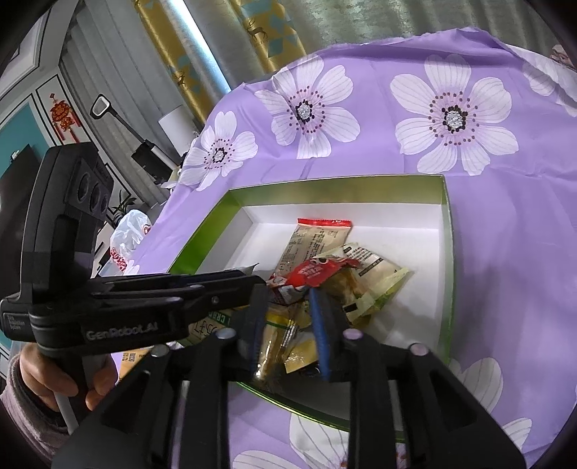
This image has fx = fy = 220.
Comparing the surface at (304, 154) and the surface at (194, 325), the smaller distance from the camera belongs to the surface at (194, 325).
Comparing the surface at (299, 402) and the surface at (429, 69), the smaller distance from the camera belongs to the surface at (299, 402).
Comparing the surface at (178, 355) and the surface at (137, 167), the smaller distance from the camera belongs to the surface at (178, 355).
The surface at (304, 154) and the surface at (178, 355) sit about eighteen inches from each other.
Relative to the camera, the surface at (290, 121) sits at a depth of seventeen inches.
